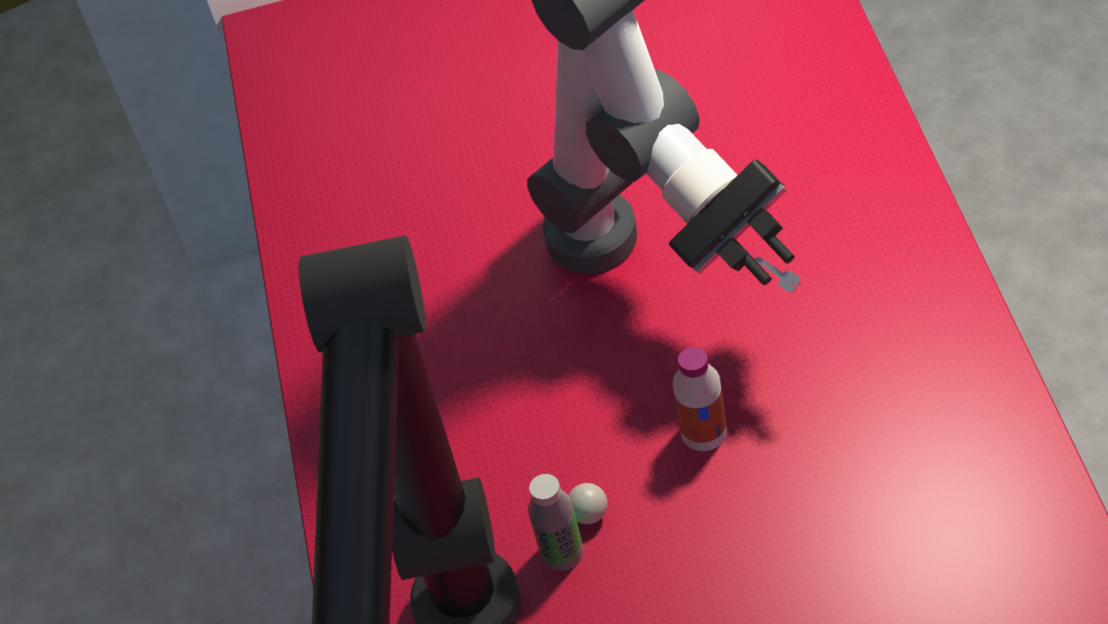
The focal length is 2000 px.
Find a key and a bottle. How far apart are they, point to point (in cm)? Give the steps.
Key: at (784, 277), depth ~ 206.5 cm
Bottle: at (698, 401), depth ~ 207.8 cm
Offset across the image ~ 15.5 cm
Depth offset = 207.8 - 206.5 = 1.3 cm
Straight-line distance = sqrt(offset across the image**2 + depth offset**2) = sqrt(15.5**2 + 1.3**2) = 15.6 cm
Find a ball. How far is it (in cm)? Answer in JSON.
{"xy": [588, 503], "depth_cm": 207.8}
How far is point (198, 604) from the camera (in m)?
3.06
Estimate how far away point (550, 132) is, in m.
2.48
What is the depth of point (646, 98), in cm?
206.2
